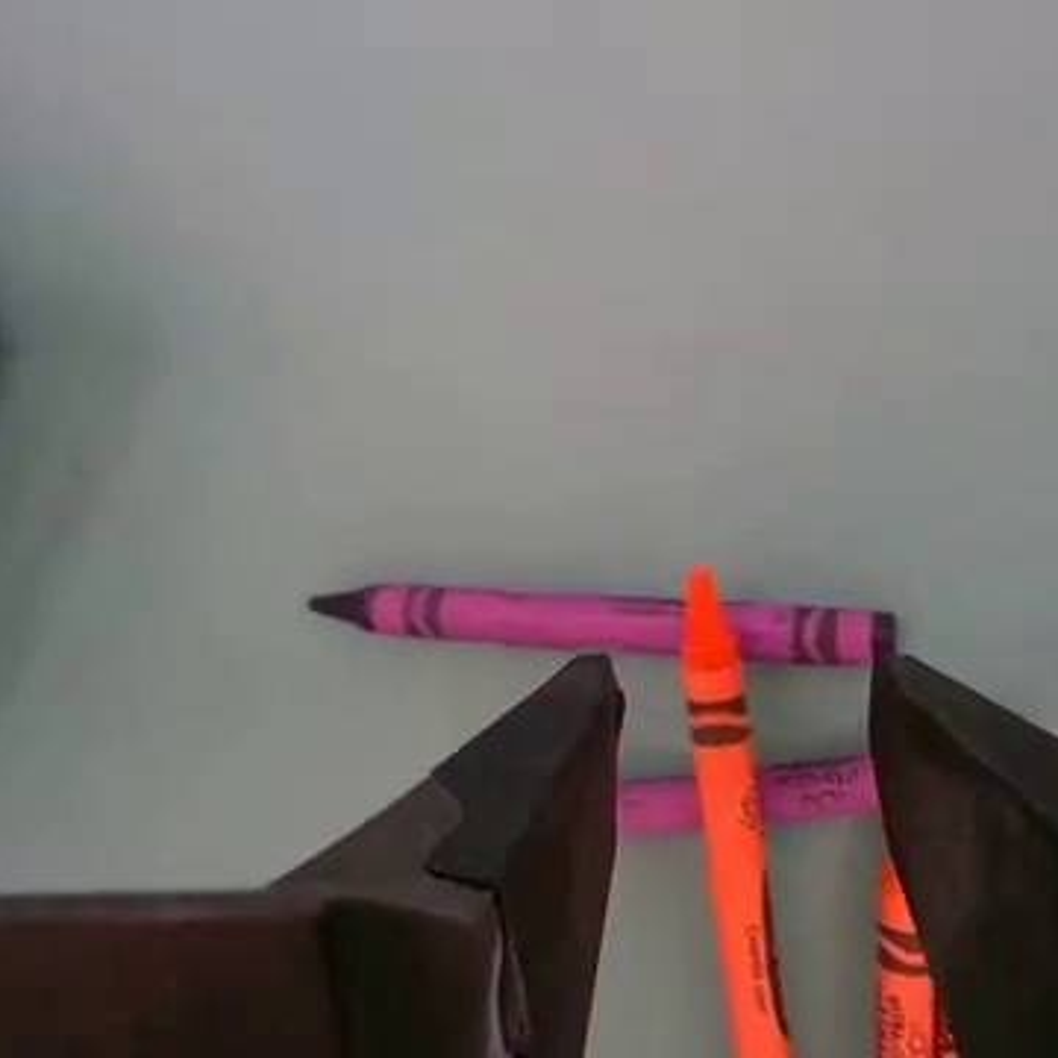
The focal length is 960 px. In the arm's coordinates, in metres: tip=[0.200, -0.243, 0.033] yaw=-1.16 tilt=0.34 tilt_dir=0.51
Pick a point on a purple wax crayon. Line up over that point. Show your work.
Purple wax crayon: pixel (818, 789)
Where the gripper would land: (732, 667)
Offset right in the image ≈ 0.013 m
Offset up in the image ≈ -0.018 m
Image right, in the arm's axes = (cos(yaw), sin(yaw)) = (cos(-1.16), sin(-1.16)) = (0.399, -0.917)
Image up, in the arm's axes = (-sin(yaw), cos(yaw)) = (0.917, 0.399)
Move = offset right * image right + offset up * image up = 0.013 * (0.399, -0.917) + (-0.018) * (0.917, 0.399) = (-0.011, -0.019) m
New position = tip + move = (0.200, -0.243) + (-0.011, -0.019) = (0.189, -0.262) m
Length of the move = sqrt((-0.011)^2 + (-0.019)^2) = 0.022 m
Lined up already (within 0.02 m)? 0.022 >= 0.02, so no
